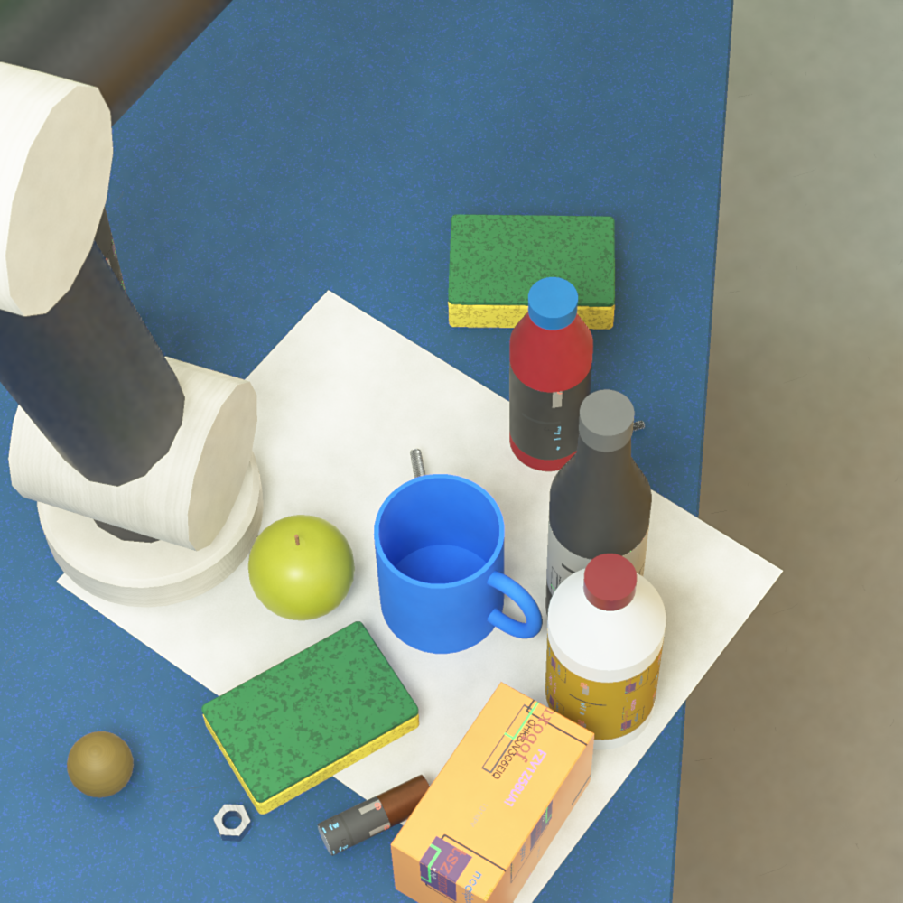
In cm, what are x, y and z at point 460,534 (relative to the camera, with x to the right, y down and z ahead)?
(0.5, 5.3, 146.7)

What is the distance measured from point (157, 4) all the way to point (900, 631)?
1.441 meters

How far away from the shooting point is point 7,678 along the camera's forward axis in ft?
4.741

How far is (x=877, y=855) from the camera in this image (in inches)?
88.26

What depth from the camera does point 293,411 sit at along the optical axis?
1.543 metres

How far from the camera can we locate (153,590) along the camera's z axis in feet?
4.741

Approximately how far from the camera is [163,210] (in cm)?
163.2

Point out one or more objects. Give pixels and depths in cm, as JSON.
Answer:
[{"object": "ball", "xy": [99, 764], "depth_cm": 137.3}]

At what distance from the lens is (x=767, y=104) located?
8.944 ft

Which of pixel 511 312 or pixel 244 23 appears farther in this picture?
pixel 244 23

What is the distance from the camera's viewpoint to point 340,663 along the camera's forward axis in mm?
1419

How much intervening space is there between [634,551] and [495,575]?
0.089 meters

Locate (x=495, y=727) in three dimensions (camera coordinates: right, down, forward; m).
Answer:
(0.026, 0.161, 1.342)

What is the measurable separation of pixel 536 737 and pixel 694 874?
0.948 metres

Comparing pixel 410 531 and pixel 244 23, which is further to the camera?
pixel 244 23

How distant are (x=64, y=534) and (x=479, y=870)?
357 millimetres

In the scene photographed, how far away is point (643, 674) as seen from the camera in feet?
4.389

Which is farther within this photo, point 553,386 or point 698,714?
point 698,714
